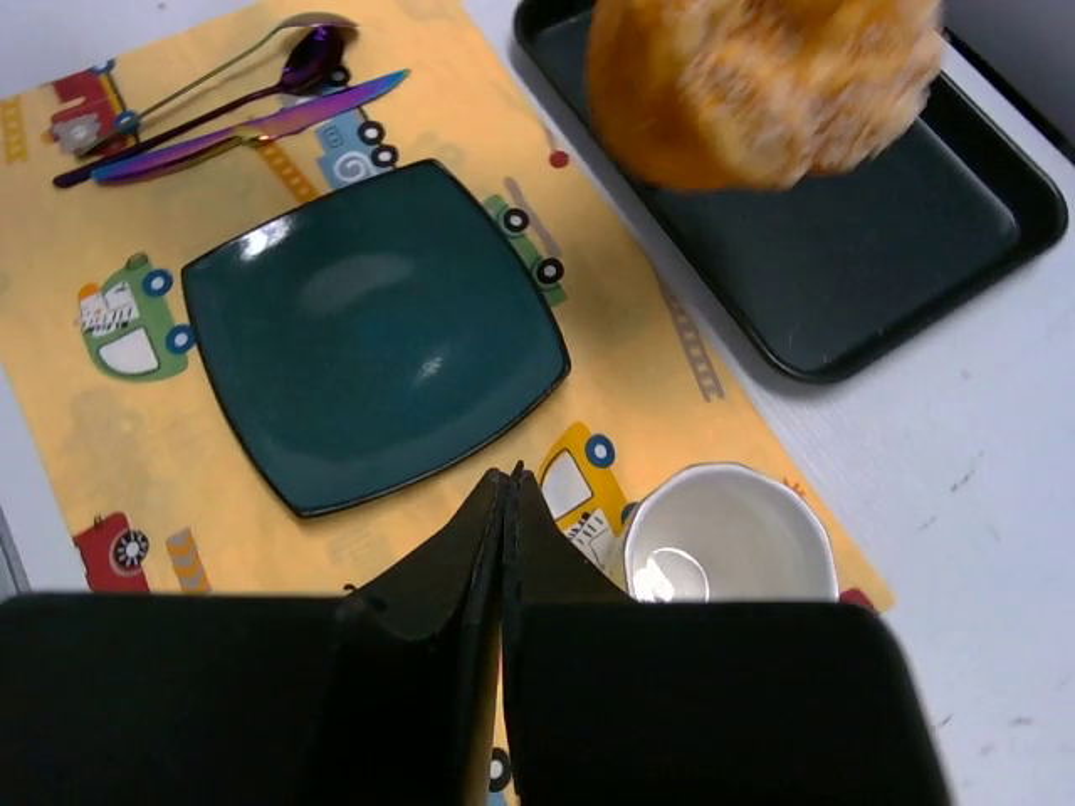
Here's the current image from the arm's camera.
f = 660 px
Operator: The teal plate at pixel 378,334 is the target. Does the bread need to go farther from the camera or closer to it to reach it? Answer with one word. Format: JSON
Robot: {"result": "farther"}
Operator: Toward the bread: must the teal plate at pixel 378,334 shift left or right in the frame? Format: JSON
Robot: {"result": "right"}
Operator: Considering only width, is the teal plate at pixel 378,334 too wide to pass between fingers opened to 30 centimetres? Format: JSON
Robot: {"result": false}
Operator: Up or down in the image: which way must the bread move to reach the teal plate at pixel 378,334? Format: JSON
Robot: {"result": "down"}
